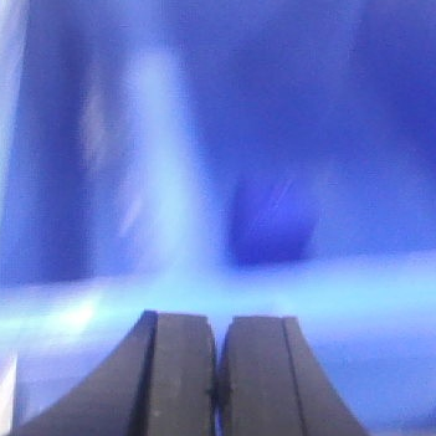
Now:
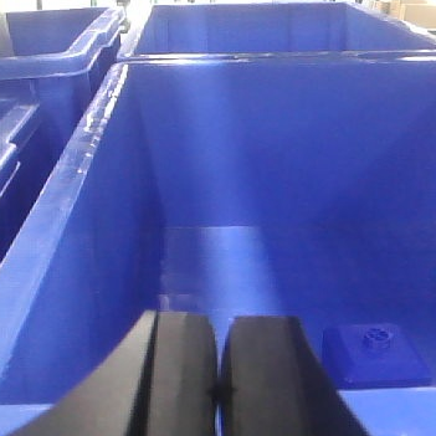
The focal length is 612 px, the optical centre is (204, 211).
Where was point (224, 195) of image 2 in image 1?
[146, 32]
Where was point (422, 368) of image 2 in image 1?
[308, 219]
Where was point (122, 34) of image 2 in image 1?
out of view
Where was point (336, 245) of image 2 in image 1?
[249, 86]
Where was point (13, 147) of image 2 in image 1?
out of view
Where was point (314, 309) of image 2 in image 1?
[227, 151]
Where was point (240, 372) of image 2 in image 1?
on the gripper
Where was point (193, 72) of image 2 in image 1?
out of view
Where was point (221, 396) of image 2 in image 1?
on the gripper
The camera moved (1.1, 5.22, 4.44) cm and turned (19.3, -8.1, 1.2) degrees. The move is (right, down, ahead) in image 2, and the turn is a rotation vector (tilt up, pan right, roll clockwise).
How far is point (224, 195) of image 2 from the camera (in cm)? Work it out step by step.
In image 1: (146, 32)
Lens distortion: small
Corrected for the turn = (146, 32) rotated by (-19.3, 8.1, -1.2) degrees = (233, 244)
Parallax in y = 244 - 195 = 49 px
Pixels from centre = 244 - 211 = 33 px
Depth = (focal length * move down - pixels from centre * move ahead) / parallax = (612 * 5.22 - 33 * 4.44) / 49 = (3194.64 - 146.52) / 49 = 3048.12 / 49 = 62.2 cm
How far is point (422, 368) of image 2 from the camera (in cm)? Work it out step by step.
In image 1: (308, 219)
Lens distortion: small
Corrected for the turn = (308, 219) rotated by (-19.3, 8.1, -1.2) degrees = (413, 436)
Parallax in y = 436 - 368 = 68 px
Pixels from centre = 436 - 211 = 225 px
Depth = (focal length * move down - pixels from centre * move ahead) / parallax = (612 * 5.22 - 225 * 4.44) / 68 = (3194.64 - 999) / 68 = 2195.64 / 68 = 32.3 cm
